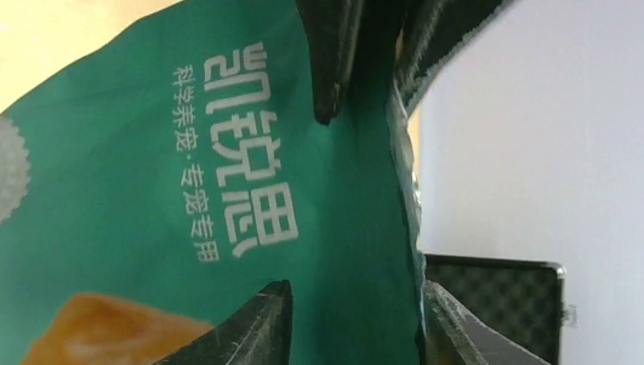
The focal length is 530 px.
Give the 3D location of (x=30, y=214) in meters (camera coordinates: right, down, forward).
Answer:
(-0.091, 0.010, 0.172)

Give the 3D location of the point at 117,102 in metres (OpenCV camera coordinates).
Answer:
(-0.064, -0.025, 0.174)

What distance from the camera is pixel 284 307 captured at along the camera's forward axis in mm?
124

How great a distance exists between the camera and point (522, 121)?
74.2 centimetres

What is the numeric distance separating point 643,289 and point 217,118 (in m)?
0.63

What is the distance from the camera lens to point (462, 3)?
0.321 feet

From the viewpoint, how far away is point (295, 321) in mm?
149

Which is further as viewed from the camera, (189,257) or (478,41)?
(478,41)

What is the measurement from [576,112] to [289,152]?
653 mm

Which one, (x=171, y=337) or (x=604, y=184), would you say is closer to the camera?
(x=171, y=337)

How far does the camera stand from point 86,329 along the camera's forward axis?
170 millimetres

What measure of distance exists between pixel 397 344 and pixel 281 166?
0.06m

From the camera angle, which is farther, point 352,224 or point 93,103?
point 93,103

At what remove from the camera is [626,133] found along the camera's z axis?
651 millimetres

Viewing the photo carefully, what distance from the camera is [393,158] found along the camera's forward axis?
0.430ft

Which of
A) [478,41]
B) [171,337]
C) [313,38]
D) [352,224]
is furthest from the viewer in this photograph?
[478,41]

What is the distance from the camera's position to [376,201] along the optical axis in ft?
0.44

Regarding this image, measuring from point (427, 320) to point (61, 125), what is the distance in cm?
13.2

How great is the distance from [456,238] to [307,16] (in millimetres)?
698

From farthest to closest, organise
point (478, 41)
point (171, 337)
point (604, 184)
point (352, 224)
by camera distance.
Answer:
point (478, 41) > point (604, 184) > point (171, 337) > point (352, 224)

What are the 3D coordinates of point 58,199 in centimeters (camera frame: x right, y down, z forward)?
(-8.2, 0.6, 17.1)

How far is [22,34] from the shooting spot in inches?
16.17

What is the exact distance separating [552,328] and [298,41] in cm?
52.8
